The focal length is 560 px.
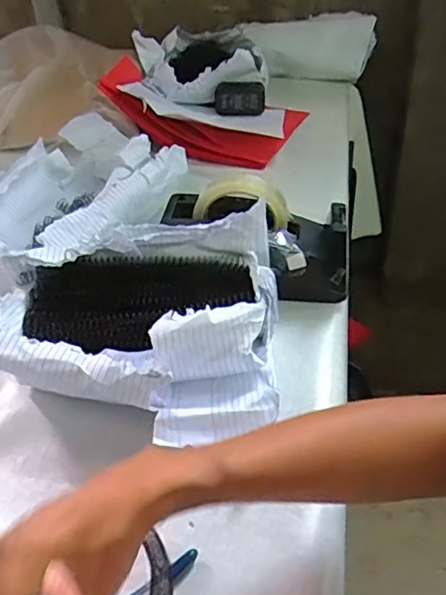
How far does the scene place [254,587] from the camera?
0.40 m

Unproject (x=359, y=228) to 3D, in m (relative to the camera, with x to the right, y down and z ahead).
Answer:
(0.340, -0.173, 1.389)

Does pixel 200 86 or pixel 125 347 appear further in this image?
pixel 200 86

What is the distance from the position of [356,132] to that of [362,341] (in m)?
0.57

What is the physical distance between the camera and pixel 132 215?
659 mm

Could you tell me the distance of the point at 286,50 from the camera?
1098mm

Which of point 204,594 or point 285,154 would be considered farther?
point 285,154

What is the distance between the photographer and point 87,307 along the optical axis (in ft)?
1.77

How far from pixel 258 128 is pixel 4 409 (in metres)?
0.71

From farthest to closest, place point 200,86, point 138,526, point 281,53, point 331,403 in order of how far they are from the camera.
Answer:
point 281,53 → point 200,86 → point 331,403 → point 138,526

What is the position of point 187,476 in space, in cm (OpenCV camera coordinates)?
(-2.0, 9.8, 31.0)

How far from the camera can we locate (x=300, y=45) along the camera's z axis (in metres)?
1.08

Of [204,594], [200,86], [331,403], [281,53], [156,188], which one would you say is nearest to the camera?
[204,594]

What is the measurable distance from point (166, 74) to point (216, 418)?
2.514 ft

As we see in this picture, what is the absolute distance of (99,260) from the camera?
22.06 inches

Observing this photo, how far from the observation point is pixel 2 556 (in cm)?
30.4

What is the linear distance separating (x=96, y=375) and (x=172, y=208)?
24.7cm

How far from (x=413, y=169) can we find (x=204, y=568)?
111.6cm

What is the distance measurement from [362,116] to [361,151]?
0.09 meters

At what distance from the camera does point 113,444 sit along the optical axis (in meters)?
0.49

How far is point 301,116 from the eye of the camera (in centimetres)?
101.4

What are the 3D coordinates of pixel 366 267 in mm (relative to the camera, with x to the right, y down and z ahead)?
(374, -78, 1454)

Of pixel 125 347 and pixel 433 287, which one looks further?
pixel 433 287
